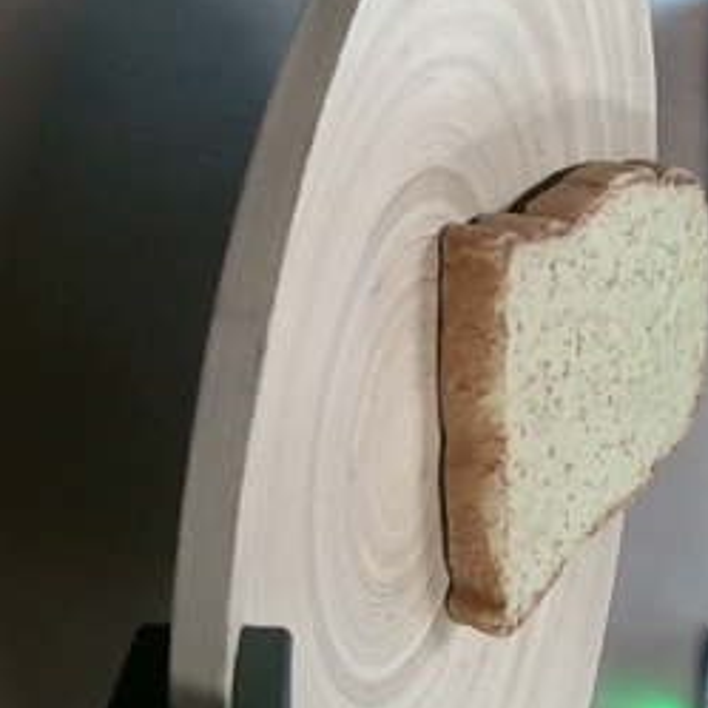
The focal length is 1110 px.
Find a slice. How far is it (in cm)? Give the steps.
Pixel: (578, 382)
Edge pixels: (574, 169), (574, 553)
Span in pixels = 553 - 169 = 384 px
Actual span: about 10.2 cm
Depth = focal length * actual span / span in pixels = 1110 * 10.2 / 384 = 29.5 cm
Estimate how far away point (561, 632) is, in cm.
33.6
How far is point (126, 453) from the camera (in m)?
0.273
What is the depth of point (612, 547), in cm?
35.9
